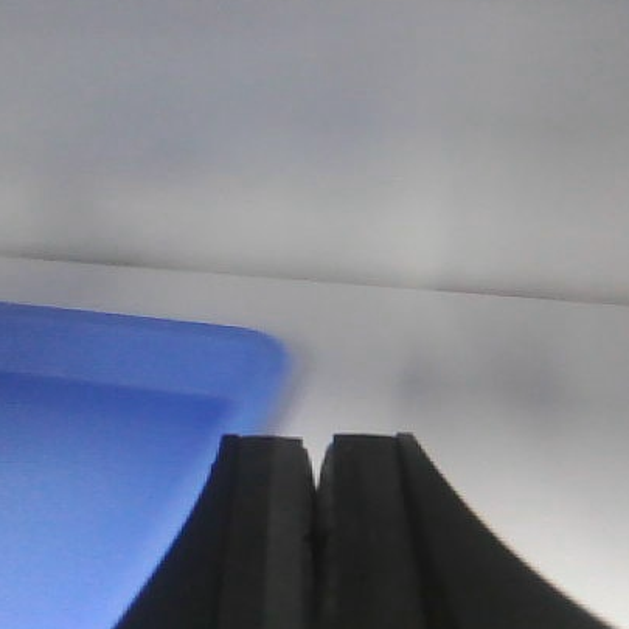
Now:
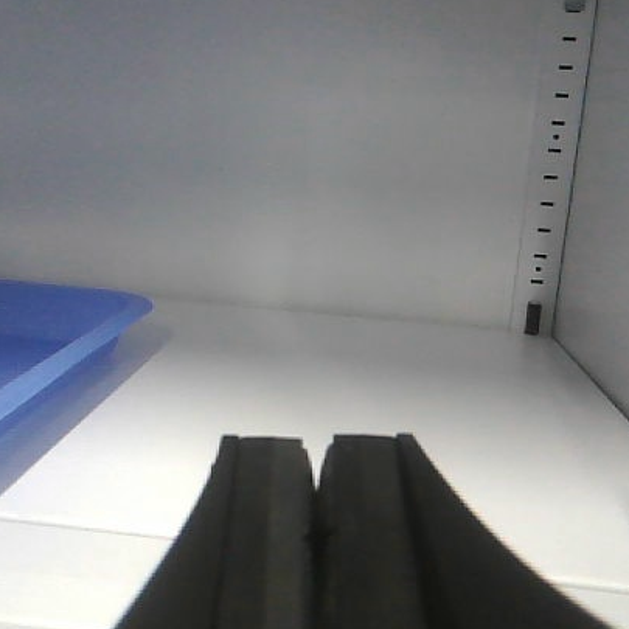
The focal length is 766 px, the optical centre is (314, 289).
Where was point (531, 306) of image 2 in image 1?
out of view
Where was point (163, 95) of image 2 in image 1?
[282, 33]
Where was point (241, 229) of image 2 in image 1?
[388, 195]
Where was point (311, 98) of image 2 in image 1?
[476, 22]
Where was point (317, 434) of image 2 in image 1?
hidden
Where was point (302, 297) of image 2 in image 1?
[465, 273]
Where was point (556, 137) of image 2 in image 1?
out of view
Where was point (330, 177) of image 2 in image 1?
[501, 126]
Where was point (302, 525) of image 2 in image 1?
on the gripper
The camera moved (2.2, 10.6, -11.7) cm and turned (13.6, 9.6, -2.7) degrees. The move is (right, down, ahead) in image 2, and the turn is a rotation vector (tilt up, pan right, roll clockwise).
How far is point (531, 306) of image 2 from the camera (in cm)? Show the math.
Same point in image 1: out of view, so can't triangulate
Depth by eye: about 59.6 cm
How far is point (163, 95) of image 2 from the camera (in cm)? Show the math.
Same point in image 1: (282, 33)
Lens distortion: small
Without the rotation = (282, 33) rotated by (-13.6, -9.6, 2.7) degrees = (163, 217)
Disparity in y = 217 - 95 = 122 px
Pixels from centre = 217 - 289 = -72 px
Depth = (focal length * move down - pixels from centre * move ahead) / disparity = (766 * 10.6 - (-72) * (-11.7)) / 122 = (8119.6 - 842.4) / 122 = 7277.2 / 122 = 59.6 cm
